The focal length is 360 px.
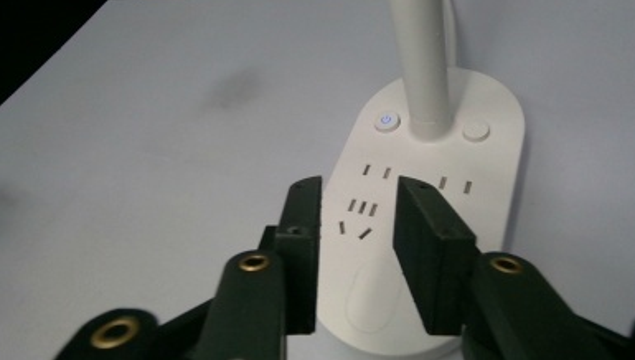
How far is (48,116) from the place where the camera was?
458mm

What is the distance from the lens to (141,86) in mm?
416

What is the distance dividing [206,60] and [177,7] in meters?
0.168

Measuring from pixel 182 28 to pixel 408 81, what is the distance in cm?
38.4

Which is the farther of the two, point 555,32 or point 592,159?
point 555,32

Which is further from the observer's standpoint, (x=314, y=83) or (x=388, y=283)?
(x=314, y=83)

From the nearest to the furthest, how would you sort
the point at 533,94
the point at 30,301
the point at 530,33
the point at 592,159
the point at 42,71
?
the point at 592,159, the point at 533,94, the point at 530,33, the point at 30,301, the point at 42,71

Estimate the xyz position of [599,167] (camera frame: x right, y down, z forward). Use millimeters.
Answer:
(154, -7, 192)

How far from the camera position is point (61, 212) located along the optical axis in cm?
34.1

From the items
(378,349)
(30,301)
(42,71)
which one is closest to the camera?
(378,349)

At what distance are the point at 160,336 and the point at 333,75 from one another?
0.275 meters

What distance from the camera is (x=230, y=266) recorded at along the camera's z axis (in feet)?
0.222

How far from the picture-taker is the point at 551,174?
7.87 inches

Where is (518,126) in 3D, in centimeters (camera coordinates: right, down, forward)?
(10.9, -2.9, 19.1)

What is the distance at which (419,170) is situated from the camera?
19.5 centimetres

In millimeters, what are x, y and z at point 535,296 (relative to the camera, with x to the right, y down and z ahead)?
(37, 20, 60)

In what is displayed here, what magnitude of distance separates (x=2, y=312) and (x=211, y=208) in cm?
19.9

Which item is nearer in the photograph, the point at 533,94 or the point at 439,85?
the point at 439,85

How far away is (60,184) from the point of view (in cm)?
36.7

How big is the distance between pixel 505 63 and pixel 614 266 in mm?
150

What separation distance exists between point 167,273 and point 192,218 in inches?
1.70

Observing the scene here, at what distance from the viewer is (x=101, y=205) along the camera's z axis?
1.066 feet

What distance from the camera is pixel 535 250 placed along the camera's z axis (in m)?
0.182
